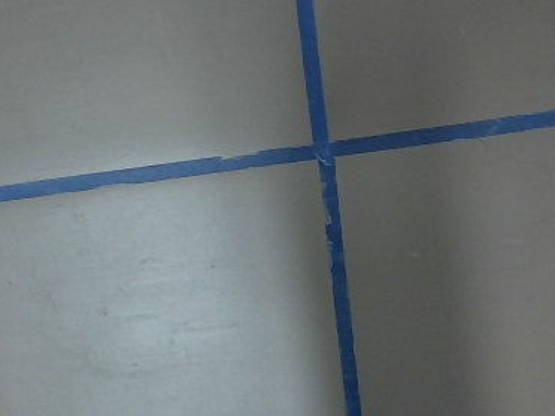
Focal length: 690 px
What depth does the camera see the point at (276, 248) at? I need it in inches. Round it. 17 inches
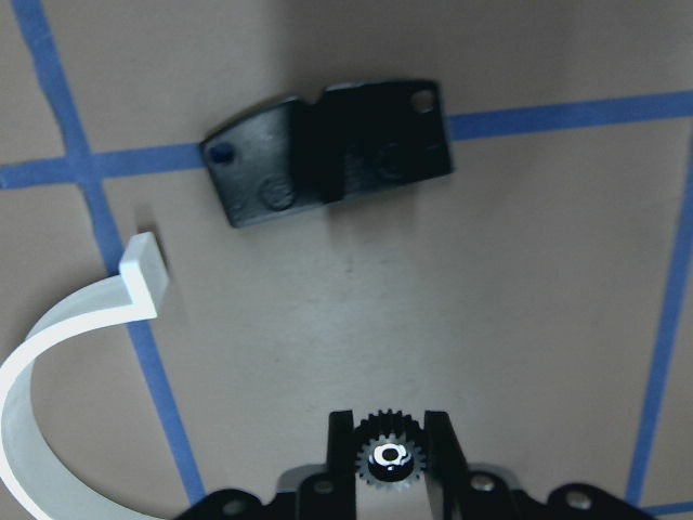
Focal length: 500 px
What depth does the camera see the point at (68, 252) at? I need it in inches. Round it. 8 inches
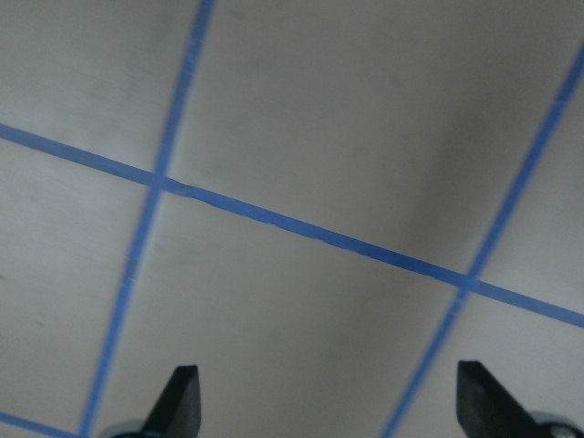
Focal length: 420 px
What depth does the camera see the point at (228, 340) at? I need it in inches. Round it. 13 inches
